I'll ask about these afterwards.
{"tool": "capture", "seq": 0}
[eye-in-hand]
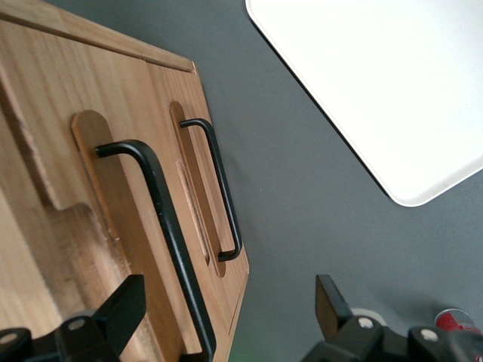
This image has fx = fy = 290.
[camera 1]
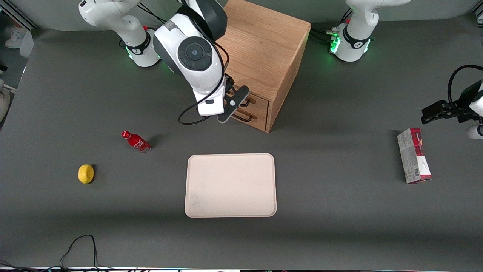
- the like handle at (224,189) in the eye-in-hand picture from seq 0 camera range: 12.7 inches
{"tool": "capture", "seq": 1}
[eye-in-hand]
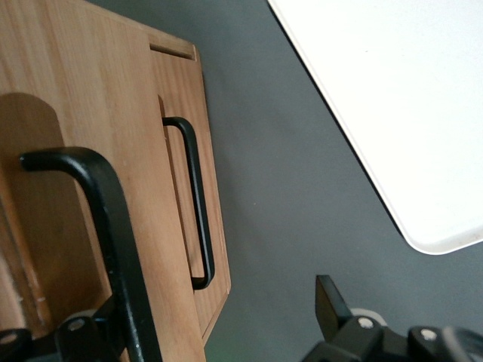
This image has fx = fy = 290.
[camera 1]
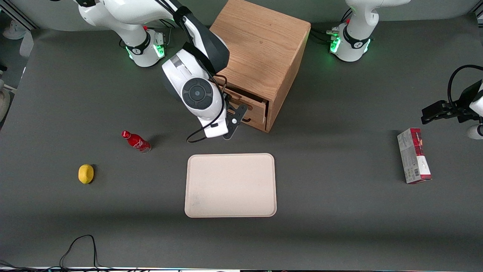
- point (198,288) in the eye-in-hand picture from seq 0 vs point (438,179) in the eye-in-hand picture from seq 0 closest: point (198,288) in the eye-in-hand picture from seq 0
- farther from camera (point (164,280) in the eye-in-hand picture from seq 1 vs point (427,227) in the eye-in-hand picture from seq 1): point (427,227) in the eye-in-hand picture from seq 1
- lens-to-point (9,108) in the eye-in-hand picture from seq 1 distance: 4.7 inches
